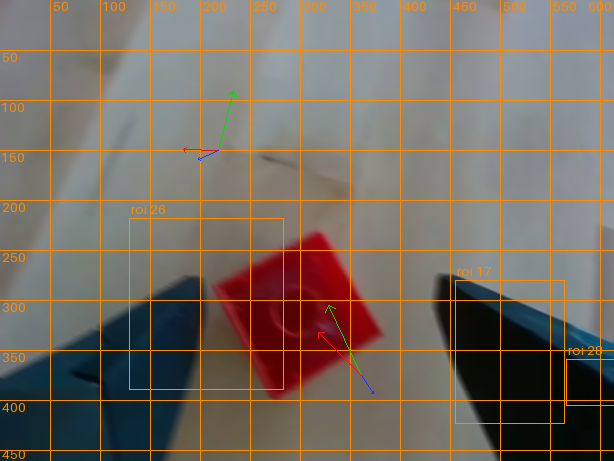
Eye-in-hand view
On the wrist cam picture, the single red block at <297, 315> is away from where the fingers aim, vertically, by 0.2 centimeters down.
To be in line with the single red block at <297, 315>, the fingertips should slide 0.9 centimeters left.
